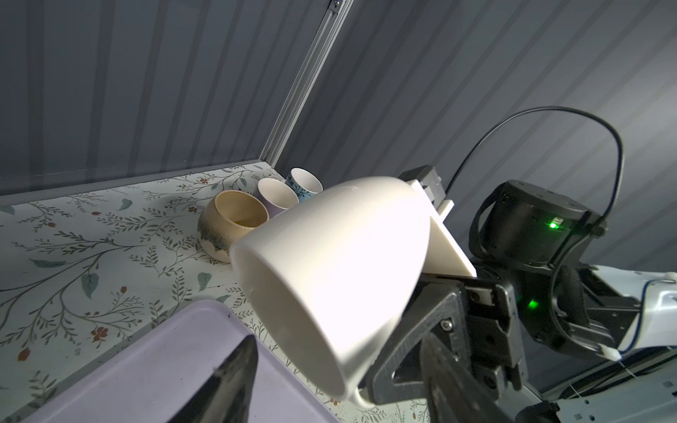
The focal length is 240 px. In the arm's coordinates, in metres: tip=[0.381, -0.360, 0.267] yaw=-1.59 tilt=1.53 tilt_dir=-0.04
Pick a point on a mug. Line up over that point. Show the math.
Mug: pixel (224, 222)
Going straight down, the gripper lands at: (337, 348)
Offset right in the picture ≈ -0.093 m
Offset up in the picture ≈ 0.233 m
Picture right, in the arm's axes = (cos(yaw), sin(yaw)) = (cos(-1.59), sin(-1.59)) = (-0.019, -1.000)
Picture up, in the arm's axes = (-sin(yaw), cos(yaw)) = (1.000, -0.019)
Move = offset right × picture right + offset up × picture up = -0.093 × (-0.019, -1.000) + 0.233 × (1.000, -0.019) = (0.235, 0.089) m
Goal = tip + move = (0.381, -0.360) + (0.235, 0.089) = (0.616, -0.271) m
Distance to move = √(0.235² + 0.089²) = 0.251 m
Lined up before the move (within 0.02 m)? 0.251 ≥ 0.02, so no
